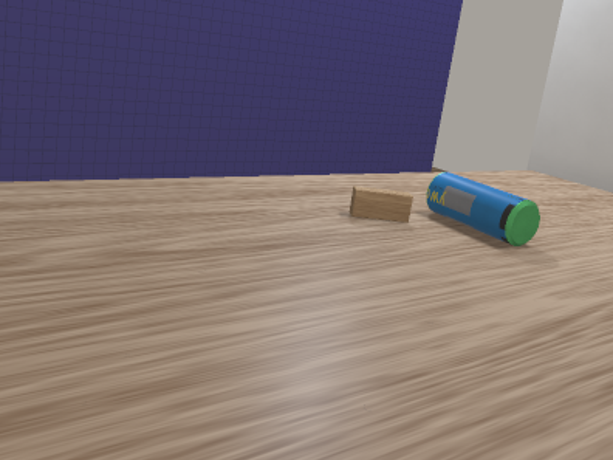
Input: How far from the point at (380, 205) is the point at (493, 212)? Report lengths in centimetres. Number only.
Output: 12.4
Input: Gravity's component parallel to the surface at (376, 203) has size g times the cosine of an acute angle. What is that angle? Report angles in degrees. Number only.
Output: 0
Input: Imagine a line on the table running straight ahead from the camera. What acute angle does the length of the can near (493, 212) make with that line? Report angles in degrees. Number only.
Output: 35
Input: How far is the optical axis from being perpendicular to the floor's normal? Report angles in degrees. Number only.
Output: 16
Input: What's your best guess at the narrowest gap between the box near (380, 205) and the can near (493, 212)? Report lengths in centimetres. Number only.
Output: 4.5
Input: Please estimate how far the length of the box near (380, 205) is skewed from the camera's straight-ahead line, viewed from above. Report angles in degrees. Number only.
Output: 81
